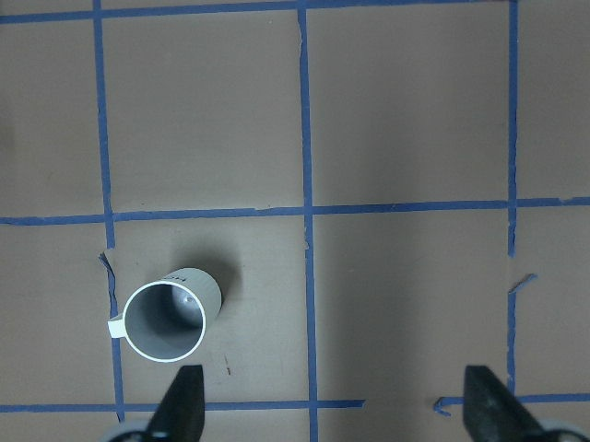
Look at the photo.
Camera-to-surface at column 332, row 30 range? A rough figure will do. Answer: 49 centimetres
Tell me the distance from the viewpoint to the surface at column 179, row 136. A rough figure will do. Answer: 51 centimetres
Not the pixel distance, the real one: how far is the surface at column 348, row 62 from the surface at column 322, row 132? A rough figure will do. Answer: 8 centimetres
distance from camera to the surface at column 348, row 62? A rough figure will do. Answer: 49 centimetres
